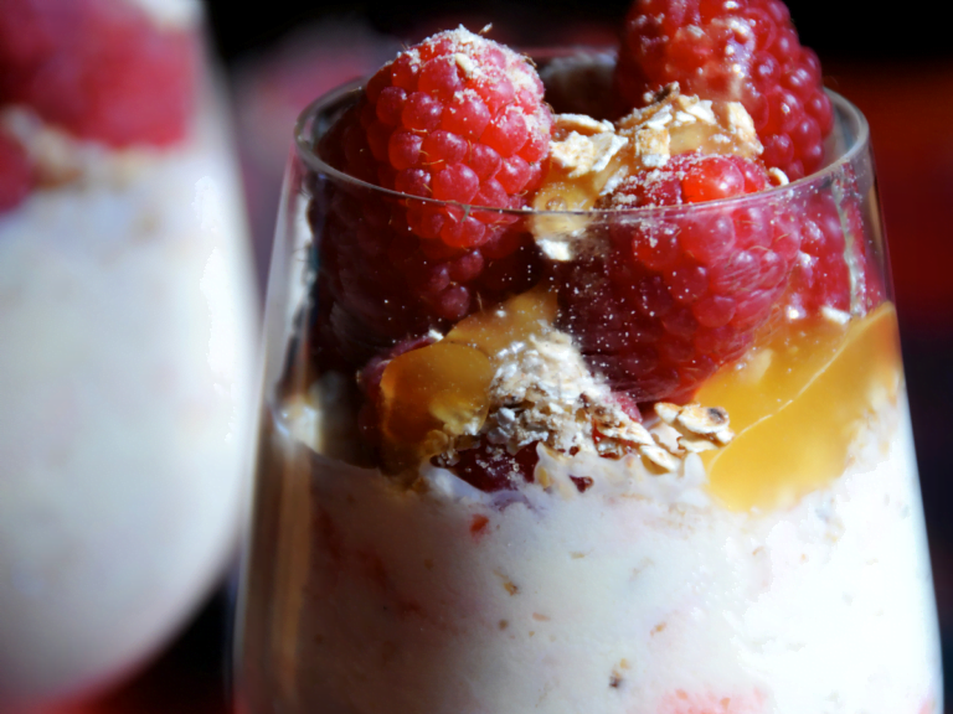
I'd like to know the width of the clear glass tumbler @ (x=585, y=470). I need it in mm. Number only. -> 72
